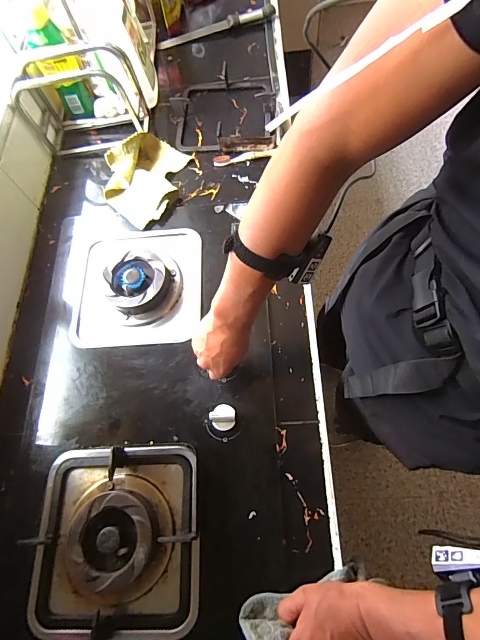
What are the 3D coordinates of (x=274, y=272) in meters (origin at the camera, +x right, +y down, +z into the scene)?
(0.037, -0.052, 0.398)

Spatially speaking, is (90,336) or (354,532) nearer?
(90,336)

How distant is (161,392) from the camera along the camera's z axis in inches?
23.29

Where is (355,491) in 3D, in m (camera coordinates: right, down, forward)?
(0.377, 0.557, 1.187)

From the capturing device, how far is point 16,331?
2.211ft

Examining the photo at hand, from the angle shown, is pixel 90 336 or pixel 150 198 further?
pixel 150 198

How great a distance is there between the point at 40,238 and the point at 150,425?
461 mm

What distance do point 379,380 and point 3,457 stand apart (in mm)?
579

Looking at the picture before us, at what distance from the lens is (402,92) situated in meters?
0.24

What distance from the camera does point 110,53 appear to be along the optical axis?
2.280 feet

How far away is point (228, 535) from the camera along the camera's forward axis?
50.0 centimetres

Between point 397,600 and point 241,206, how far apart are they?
0.63m

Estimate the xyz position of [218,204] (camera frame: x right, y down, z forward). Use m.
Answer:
(-0.042, -0.227, 0.721)

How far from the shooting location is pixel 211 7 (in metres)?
1.01

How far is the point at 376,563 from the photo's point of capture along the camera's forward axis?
109.1 cm

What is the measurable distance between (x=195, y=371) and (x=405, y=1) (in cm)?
50.1

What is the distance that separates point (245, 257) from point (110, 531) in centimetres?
40.6

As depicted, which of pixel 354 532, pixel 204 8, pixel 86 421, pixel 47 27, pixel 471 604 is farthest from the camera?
pixel 354 532

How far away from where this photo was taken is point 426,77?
226 millimetres

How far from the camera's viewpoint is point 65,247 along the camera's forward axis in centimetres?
71.4

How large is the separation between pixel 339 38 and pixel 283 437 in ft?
7.94

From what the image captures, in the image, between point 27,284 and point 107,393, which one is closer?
point 107,393

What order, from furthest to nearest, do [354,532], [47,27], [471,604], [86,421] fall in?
[354,532] → [47,27] → [86,421] → [471,604]
